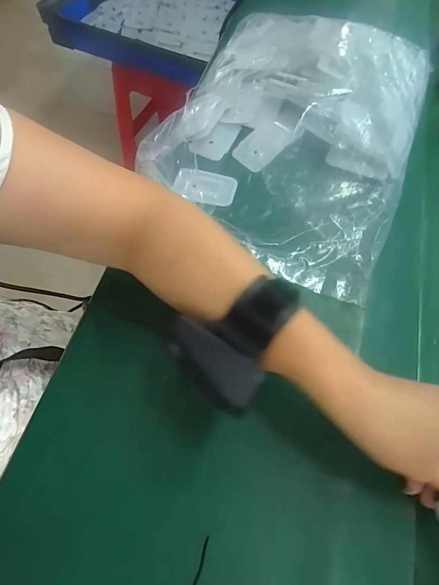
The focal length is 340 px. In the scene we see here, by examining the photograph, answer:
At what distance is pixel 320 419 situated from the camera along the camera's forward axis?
29.0 cm

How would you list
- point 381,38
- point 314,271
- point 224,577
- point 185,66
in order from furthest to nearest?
point 185,66
point 381,38
point 314,271
point 224,577

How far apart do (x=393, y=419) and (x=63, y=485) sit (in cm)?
24.8

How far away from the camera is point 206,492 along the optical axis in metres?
0.293

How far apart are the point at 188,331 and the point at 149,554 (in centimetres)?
17.6

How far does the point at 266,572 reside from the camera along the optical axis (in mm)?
267

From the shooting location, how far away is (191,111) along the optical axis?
35.0cm

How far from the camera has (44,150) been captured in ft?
0.667

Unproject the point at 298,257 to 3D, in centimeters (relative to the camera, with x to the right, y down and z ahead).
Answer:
(7.7, -3.5, 33.6)

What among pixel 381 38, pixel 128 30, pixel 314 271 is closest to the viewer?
pixel 314 271

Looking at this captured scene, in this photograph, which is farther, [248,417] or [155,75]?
[155,75]

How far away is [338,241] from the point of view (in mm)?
340

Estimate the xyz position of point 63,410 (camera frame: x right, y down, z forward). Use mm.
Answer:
(-132, 99, 295)

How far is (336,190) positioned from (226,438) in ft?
0.900

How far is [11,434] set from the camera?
0.914 ft

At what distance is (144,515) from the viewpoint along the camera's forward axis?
28.2 cm

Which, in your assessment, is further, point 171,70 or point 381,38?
point 171,70

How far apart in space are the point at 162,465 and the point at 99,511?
0.056 metres

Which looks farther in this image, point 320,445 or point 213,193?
point 213,193

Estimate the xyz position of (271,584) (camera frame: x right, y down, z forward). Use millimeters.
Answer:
(38, 211, 263)

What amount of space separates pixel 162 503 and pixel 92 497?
56mm

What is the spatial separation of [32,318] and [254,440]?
280mm

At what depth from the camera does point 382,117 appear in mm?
367
